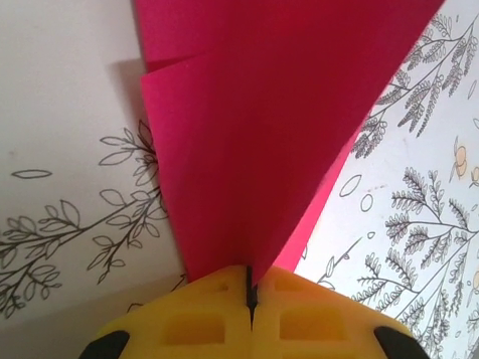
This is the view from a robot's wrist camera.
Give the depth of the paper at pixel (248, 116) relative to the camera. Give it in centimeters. 8.4 cm
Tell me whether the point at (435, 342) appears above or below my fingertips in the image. Below
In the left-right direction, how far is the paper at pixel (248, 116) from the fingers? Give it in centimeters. Left by 0.1 cm
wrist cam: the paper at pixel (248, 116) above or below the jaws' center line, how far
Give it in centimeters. Up by 4.0 cm
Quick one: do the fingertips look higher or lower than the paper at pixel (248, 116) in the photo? Lower
